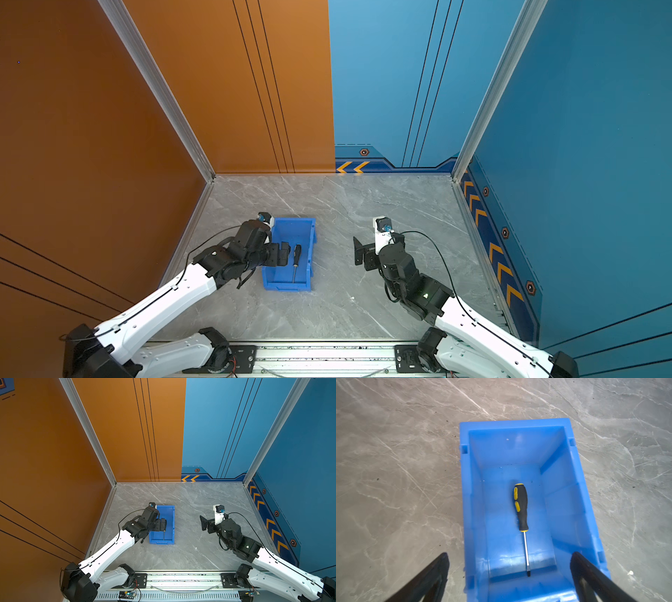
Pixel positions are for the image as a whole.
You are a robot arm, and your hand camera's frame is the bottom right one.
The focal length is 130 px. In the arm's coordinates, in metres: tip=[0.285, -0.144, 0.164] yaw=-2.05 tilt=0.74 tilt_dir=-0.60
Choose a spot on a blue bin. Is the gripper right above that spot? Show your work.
Blue bin: at (572, 442)
Going straight down, the gripper lands at: (502, 539)
Gap right in the picture ≈ 0.090 m
Gap up in the picture ≈ 0.127 m
Picture right, in the arm's axes = (cos(yaw), sin(yaw)) = (cos(-2.05), sin(-2.05)) = (-0.461, -0.887)
Picture up, in the arm's axes = (-sin(yaw), cos(yaw)) = (0.887, -0.461)
Move = gap right * picture right + gap up * picture up = 0.090 * (-0.461, -0.887) + 0.127 * (0.887, -0.461) = (0.071, -0.138) m
Goal = tip + move = (0.285, -0.144) + (0.071, -0.138) = (0.356, -0.282) m
Length of the move = sqrt(0.071^2 + (-0.138)^2) = 0.155 m
Lined up (within 0.02 m)? 0.155 >= 0.02, so no
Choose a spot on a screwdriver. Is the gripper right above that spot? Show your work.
Screwdriver: at (521, 506)
Going straight down, the gripper lands at: (502, 539)
Gap right in the picture ≈ 0.034 m
Gap up in the picture ≈ 0.056 m
Picture right, in the arm's axes = (cos(yaw), sin(yaw)) = (cos(-2.05), sin(-2.05)) = (-0.461, -0.887)
Picture up, in the arm's axes = (-sin(yaw), cos(yaw)) = (0.887, -0.461)
Move = gap right * picture right + gap up * picture up = 0.034 * (-0.461, -0.887) + 0.056 * (0.887, -0.461) = (0.034, -0.056) m
Goal = tip + move = (0.285, -0.144) + (0.034, -0.056) = (0.319, -0.200) m
Length of the move = sqrt(0.034^2 + (-0.056)^2) = 0.066 m
Lined up (within 0.02 m)? 0.066 >= 0.02, so no
